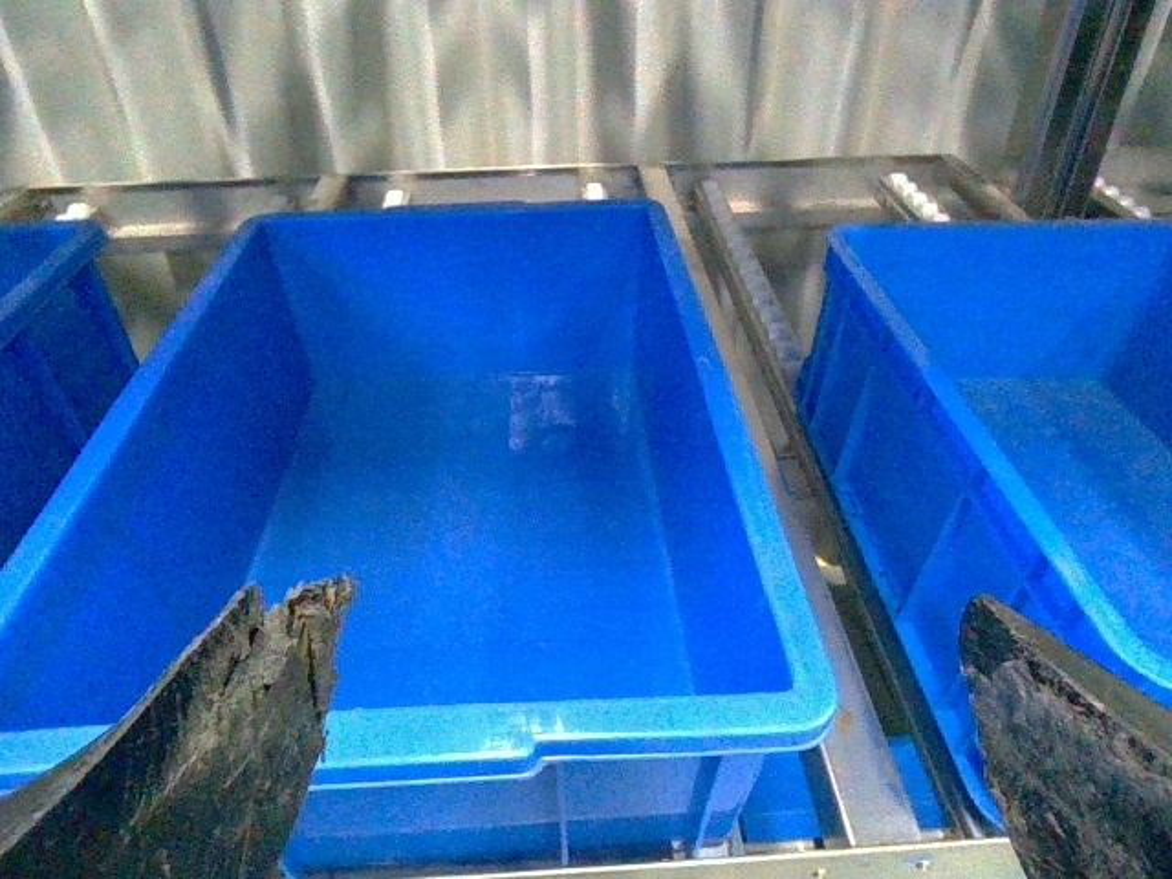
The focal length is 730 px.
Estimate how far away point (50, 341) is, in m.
0.581
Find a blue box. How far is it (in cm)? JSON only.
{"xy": [66, 358], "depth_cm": 59.9}
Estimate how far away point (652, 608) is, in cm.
52.1
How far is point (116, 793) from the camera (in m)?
0.066
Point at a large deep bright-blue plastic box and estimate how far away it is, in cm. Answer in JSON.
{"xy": [469, 411], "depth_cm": 70.7}
